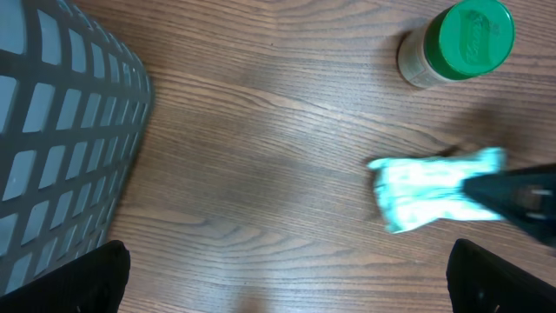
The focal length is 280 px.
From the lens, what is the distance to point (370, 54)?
1.049 feet

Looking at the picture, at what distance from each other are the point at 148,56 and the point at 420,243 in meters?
0.394

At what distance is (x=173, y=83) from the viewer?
32.2 cm

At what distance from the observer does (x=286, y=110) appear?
32.7 centimetres

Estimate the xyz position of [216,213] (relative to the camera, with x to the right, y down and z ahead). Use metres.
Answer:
(-0.075, 0.068, 0.341)

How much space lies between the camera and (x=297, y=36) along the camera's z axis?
1.039ft

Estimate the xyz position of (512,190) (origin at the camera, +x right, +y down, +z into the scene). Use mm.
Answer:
(217, 31, 260)

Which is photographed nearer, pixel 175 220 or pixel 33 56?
pixel 33 56

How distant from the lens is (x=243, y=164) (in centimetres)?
33.4

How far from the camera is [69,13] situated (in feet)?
0.521

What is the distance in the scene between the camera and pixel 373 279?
1.160 ft

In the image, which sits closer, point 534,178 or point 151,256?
point 534,178

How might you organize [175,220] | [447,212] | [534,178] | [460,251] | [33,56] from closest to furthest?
1. [460,251]
2. [33,56]
3. [534,178]
4. [447,212]
5. [175,220]

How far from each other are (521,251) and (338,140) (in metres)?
0.274

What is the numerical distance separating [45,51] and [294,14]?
24.8 centimetres

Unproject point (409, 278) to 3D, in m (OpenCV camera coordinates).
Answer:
(0.165, 0.153, 0.354)

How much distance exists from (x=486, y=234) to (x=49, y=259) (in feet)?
1.472

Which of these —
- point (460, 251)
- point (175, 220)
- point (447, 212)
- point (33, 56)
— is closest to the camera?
point (460, 251)

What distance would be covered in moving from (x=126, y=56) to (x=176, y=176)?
0.484ft

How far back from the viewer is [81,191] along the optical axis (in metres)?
0.207

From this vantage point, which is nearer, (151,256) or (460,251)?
(460,251)

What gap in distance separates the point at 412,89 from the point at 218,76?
0.734 feet

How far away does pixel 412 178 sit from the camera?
0.307 meters
